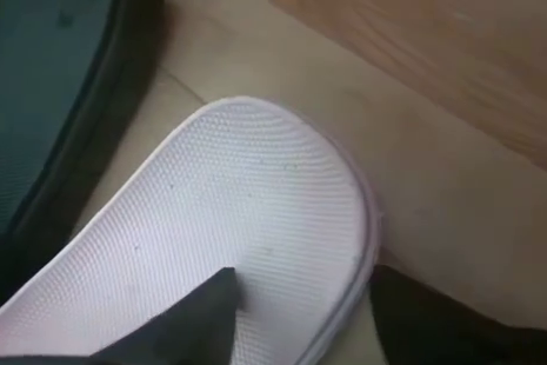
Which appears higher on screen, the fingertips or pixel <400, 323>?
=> the fingertips
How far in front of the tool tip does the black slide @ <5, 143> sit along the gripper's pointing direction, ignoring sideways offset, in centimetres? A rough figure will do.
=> 4
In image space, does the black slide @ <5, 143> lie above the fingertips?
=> yes
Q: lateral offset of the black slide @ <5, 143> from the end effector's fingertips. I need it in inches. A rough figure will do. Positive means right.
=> -4
